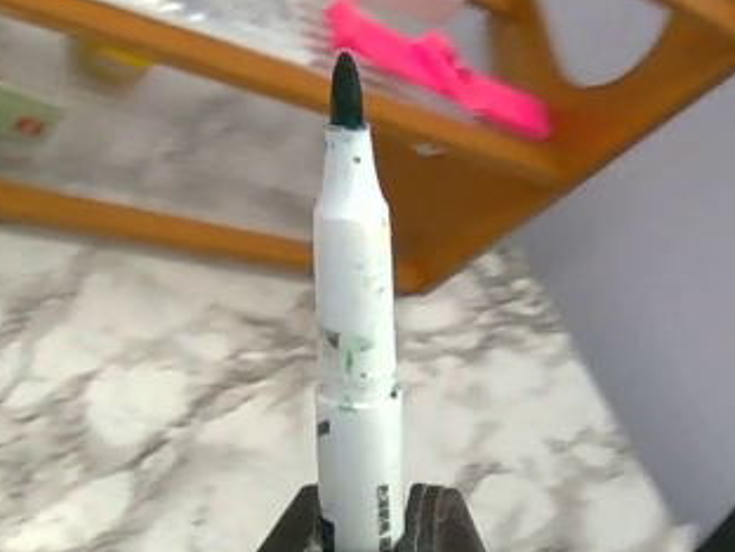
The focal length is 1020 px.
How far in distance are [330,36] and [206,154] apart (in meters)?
0.163

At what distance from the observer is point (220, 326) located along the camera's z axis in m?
0.602

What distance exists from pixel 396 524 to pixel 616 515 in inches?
26.35

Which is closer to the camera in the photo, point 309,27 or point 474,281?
point 309,27

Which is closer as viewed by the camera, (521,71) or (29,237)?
(29,237)

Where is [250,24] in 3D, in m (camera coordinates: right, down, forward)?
(-0.053, -0.115, 0.491)

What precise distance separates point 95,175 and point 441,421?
0.267m

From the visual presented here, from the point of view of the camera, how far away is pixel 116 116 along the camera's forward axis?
2.065ft

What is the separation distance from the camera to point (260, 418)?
0.587 m

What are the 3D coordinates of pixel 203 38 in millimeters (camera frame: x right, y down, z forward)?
(-71, -103, 468)

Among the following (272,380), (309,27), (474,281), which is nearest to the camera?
(309,27)

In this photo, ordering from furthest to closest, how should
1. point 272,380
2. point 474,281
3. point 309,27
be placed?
point 474,281, point 272,380, point 309,27

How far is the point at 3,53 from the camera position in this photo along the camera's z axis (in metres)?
0.536

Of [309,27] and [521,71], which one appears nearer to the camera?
[309,27]

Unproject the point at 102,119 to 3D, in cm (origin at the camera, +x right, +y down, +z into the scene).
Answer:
(-15.4, -9.0, 62.1)

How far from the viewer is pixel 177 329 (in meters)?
0.583

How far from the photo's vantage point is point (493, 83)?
1.952ft

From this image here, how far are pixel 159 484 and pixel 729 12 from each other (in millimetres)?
372

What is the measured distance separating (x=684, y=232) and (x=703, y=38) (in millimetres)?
275

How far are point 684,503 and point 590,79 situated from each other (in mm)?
350

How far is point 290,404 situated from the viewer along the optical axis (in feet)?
1.986

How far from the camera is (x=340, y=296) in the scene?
0.355ft

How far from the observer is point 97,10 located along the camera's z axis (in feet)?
1.432
